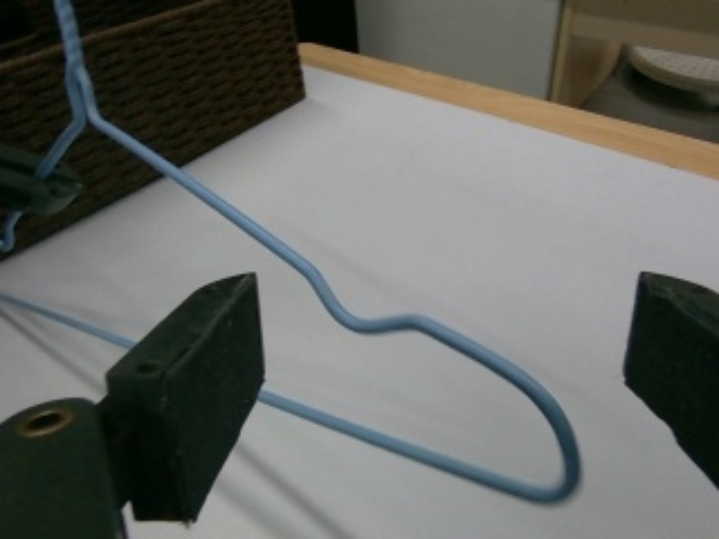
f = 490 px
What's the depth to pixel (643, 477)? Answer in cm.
21.5cm
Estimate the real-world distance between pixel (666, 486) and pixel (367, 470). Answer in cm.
13.9cm
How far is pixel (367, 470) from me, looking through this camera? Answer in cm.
23.8cm
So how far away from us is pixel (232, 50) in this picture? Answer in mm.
455mm
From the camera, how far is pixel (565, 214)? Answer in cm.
35.4cm
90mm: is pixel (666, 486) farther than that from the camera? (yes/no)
yes
